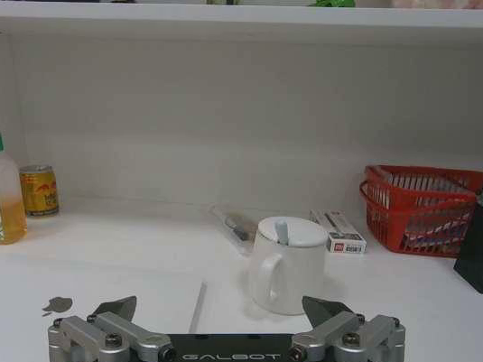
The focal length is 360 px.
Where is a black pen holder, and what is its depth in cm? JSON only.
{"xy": [472, 265], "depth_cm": 51.3}
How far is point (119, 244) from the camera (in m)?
0.59
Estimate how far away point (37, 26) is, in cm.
55.6
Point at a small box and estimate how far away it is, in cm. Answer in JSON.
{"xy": [346, 239], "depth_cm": 58.7}
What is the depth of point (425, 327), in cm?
41.9
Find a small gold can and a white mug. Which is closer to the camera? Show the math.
Small gold can: at (36, 178), depth ~ 65.0 cm
White mug: at (287, 257), depth ~ 40.3 cm
Depths: 40.3 < 65.0
Answer: white mug
